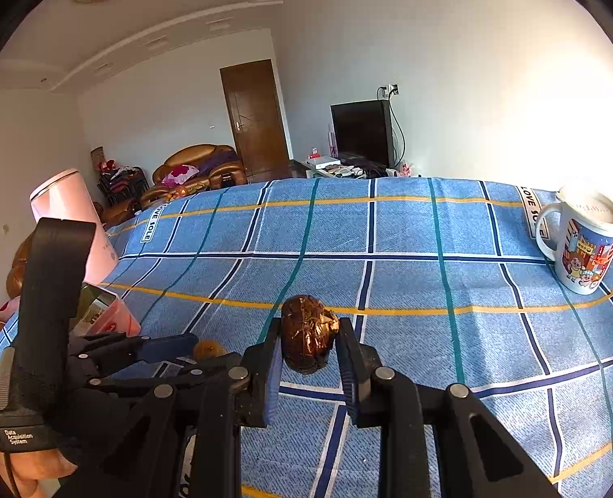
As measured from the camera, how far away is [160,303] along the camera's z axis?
0.843ft

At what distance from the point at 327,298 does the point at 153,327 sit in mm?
189

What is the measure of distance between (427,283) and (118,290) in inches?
16.30

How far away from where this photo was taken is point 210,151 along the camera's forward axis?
3454 millimetres

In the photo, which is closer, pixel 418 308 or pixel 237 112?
pixel 418 308

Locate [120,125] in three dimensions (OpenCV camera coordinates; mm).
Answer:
(-3164, -2147, 2972)

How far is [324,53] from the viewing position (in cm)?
190.8

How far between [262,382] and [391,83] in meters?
1.755

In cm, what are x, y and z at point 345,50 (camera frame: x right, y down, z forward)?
(32.0, -165.4, 157.3)

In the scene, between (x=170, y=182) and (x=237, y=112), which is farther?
(x=237, y=112)

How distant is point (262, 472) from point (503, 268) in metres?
0.287

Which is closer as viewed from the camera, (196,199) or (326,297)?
(326,297)

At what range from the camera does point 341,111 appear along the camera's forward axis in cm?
172.8

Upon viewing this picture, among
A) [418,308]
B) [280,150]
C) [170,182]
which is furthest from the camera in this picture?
[280,150]

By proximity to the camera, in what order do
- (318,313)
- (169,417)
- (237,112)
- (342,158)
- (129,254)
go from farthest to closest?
1. (237,112)
2. (342,158)
3. (129,254)
4. (318,313)
5. (169,417)

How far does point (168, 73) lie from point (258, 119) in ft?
6.218

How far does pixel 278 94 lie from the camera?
3.807m

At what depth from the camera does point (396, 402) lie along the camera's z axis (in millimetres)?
60

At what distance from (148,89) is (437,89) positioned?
4245mm

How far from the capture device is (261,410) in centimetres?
6.4

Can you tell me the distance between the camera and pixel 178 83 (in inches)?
120.68

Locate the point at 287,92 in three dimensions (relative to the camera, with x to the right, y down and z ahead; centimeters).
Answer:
(-30.3, -252.7, 344.4)

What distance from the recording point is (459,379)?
12.7cm
